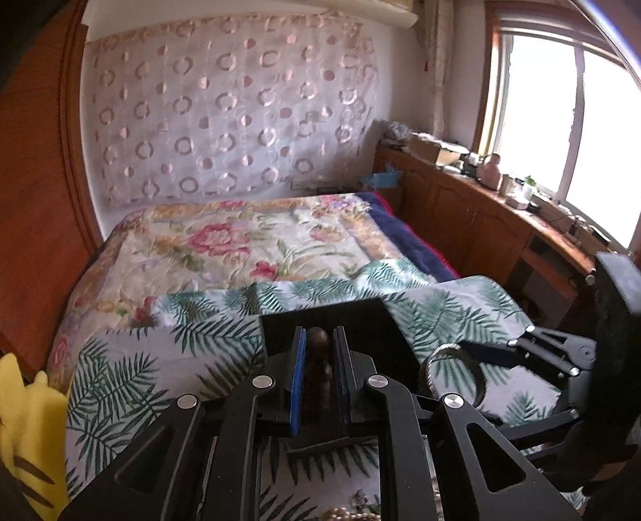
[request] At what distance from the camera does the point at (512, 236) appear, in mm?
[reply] That's 993 mm.
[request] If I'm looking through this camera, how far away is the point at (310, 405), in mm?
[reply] Roughly 125 mm.
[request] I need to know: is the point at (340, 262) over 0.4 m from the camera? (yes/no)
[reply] Yes
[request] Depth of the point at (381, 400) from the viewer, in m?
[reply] 0.070 m or so.
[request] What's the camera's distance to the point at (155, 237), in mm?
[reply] Maybe 882 mm.
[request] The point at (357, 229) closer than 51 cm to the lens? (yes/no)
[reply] No
